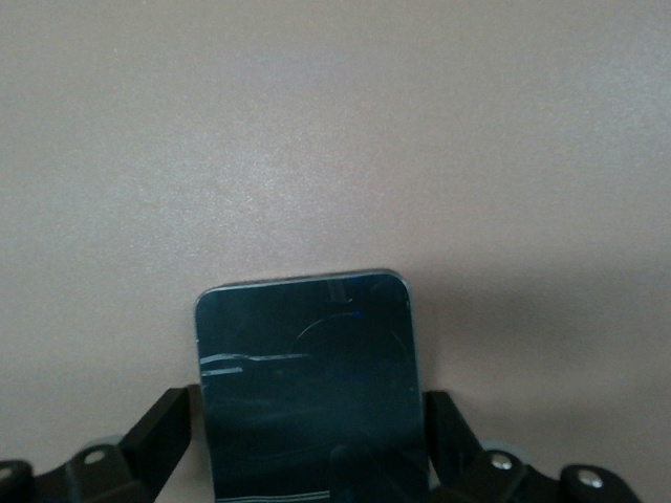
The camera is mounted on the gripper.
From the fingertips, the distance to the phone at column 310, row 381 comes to 3.2 centimetres.
